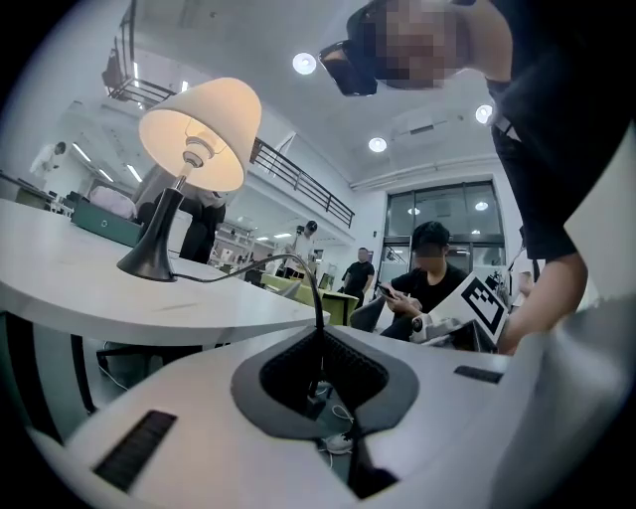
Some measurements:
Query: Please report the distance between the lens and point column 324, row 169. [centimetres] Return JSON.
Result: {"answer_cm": 436.5}
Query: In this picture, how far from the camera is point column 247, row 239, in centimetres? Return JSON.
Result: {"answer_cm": 309.0}
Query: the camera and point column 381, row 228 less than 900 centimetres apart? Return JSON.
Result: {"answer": true}
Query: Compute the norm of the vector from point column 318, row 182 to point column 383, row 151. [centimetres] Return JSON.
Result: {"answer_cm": 230.6}
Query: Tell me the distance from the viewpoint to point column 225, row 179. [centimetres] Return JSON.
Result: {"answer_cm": 25.3}
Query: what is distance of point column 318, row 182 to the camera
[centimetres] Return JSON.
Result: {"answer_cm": 419.7}
